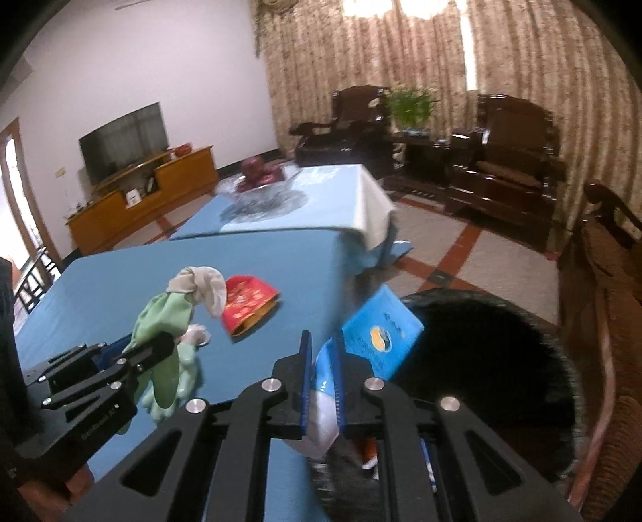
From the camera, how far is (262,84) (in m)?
2.999

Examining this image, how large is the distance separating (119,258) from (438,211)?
191.0 centimetres

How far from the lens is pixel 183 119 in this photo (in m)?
2.413

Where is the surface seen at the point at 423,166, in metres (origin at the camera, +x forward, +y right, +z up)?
(2.012, 0.952, 1.007)

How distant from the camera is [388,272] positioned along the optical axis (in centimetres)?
118.4

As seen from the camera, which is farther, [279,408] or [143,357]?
[143,357]

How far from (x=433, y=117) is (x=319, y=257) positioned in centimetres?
230.1

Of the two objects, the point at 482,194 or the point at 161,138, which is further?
the point at 161,138

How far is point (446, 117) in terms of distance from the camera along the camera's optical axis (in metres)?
1.769

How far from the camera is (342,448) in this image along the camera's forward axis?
0.695ft

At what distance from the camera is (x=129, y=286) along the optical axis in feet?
1.588

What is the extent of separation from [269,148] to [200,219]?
11.599 ft

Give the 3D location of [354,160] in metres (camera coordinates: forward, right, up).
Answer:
(1.972, 0.292, 0.988)

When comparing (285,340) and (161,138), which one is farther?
(161,138)

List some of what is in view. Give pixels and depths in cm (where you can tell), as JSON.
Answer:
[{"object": "TV cabinet", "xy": [141, 205], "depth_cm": 225.6}, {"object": "chair", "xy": [602, 281]}, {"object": "black-lined trash bin", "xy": [502, 345], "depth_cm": 27.5}]

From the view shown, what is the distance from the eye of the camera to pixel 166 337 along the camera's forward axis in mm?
145

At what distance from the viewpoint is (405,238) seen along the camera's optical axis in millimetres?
1404

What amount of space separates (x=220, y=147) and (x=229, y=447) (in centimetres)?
379.0
